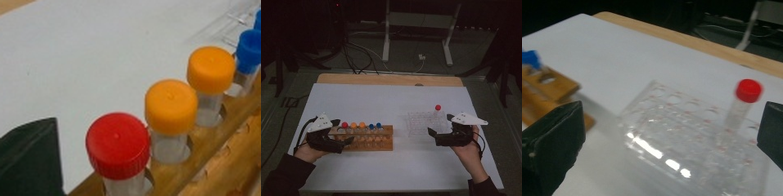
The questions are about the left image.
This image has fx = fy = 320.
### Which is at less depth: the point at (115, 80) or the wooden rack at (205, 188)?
The wooden rack at (205, 188) sits closer.

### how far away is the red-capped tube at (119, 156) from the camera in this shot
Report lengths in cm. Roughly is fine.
That's 10 centimeters.

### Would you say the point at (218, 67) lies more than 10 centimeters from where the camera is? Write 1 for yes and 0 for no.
1

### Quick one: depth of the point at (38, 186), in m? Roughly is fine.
Estimated at 0.08 meters.

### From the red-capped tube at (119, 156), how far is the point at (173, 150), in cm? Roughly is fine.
I'd say 4 centimeters.

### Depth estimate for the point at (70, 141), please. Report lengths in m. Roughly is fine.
About 0.27 meters from the camera.

